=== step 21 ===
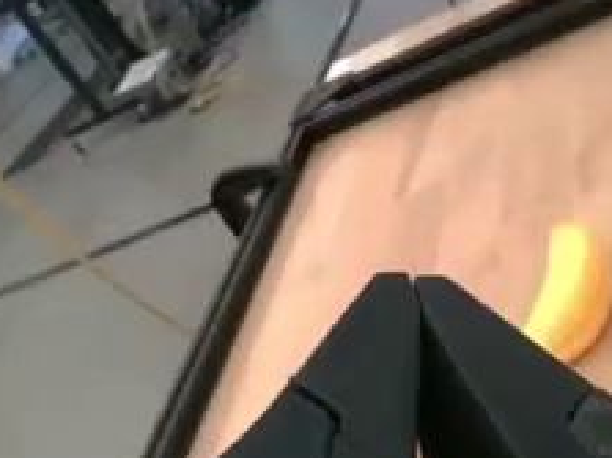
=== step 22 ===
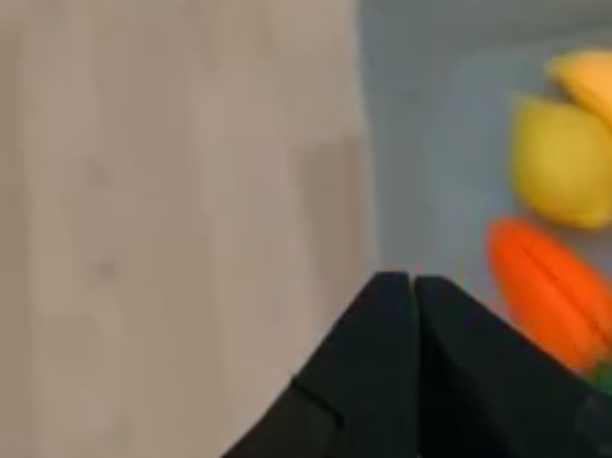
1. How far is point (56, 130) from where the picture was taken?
45cm.
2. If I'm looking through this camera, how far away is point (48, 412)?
41cm.
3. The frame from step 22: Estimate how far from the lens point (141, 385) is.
40cm.
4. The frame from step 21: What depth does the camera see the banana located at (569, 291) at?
43cm.
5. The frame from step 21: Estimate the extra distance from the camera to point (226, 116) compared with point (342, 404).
371cm.
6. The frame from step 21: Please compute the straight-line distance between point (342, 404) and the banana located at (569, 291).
38cm.
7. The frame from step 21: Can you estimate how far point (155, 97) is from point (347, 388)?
439cm.
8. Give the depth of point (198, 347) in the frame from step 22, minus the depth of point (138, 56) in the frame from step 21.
-425cm.
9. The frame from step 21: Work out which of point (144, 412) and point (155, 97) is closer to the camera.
Point (144, 412).
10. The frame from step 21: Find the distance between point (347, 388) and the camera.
8cm.
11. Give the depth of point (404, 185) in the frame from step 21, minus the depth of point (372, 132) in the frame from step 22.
32cm.
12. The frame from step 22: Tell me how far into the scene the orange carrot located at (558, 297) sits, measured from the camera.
32cm.
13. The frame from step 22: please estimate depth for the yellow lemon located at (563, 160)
32cm.
